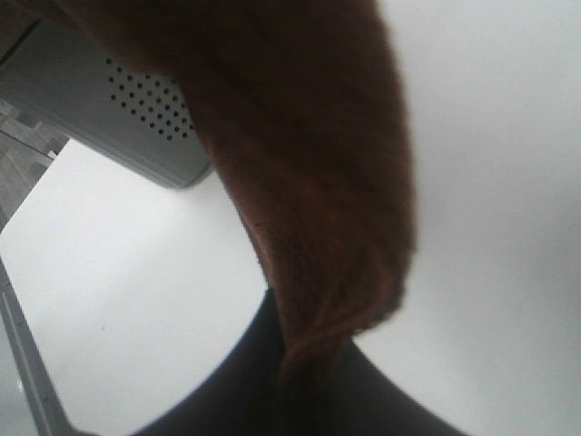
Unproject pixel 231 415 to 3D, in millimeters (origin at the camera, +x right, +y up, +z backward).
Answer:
(-8, -30, -64)

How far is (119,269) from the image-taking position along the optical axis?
38.2cm

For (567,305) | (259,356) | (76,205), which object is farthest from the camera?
(76,205)

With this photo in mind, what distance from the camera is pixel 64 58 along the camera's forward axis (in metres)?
0.261

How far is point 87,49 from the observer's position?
26.6cm

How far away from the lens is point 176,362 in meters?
0.314

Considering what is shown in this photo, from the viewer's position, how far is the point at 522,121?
0.835ft

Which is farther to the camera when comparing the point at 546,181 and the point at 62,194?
the point at 62,194

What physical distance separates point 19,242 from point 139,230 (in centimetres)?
18.2

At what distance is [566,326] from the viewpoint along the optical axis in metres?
0.208

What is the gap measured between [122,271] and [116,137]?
0.124m

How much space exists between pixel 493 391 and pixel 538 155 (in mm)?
122

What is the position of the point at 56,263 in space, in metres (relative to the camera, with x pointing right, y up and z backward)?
(-0.220, -0.058, -0.431)

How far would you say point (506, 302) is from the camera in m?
0.224

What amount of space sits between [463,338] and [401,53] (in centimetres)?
19.2

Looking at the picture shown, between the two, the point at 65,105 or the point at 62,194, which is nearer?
the point at 65,105

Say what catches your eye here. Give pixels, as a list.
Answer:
- towel (309, 181)

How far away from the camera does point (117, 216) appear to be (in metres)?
0.412
